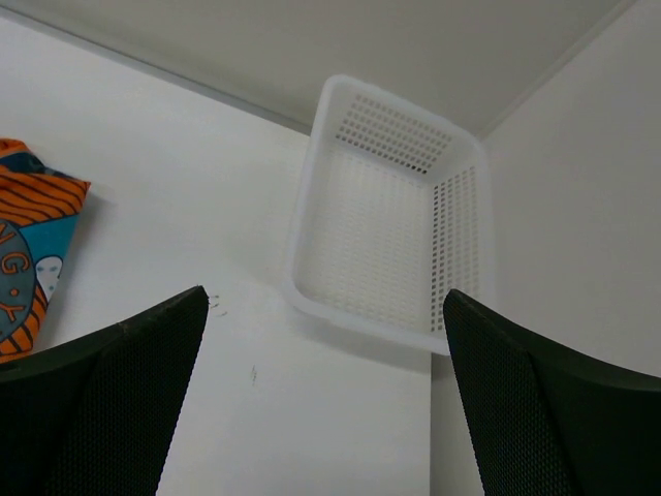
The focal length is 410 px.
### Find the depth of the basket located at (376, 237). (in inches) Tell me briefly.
The basket located at (376, 237) sits 23.7 inches from the camera.

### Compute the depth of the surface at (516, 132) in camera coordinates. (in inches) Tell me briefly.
The depth at the surface at (516, 132) is 22.0 inches.

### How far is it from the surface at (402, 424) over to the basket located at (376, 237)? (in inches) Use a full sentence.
The surface at (402, 424) and the basket located at (376, 237) are 10.1 inches apart.

